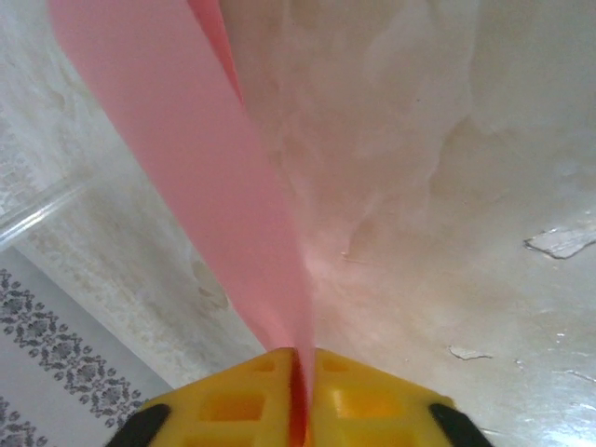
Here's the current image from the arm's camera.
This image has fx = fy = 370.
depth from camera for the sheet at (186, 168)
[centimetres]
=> Approx. 12.8 centimetres.
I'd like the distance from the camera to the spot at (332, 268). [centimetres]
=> Approx. 12.0 centimetres.
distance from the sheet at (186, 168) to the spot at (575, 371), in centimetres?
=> Approx. 12.7 centimetres.
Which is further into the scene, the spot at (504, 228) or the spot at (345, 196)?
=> The spot at (345, 196).
